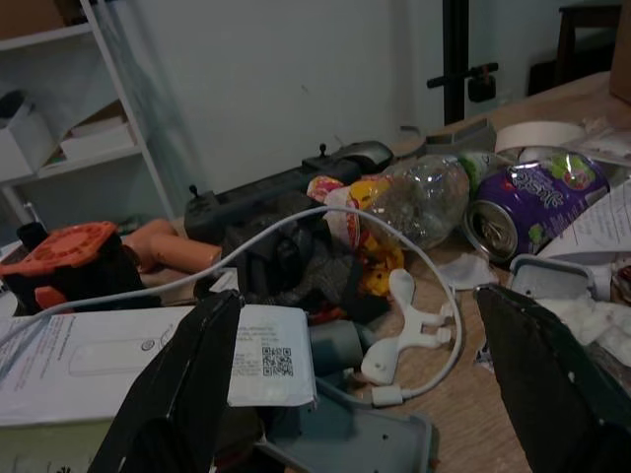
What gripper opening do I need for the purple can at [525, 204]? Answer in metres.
0.061

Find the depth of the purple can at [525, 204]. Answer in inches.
10.9

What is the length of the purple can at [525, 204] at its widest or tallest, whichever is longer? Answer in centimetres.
10.5

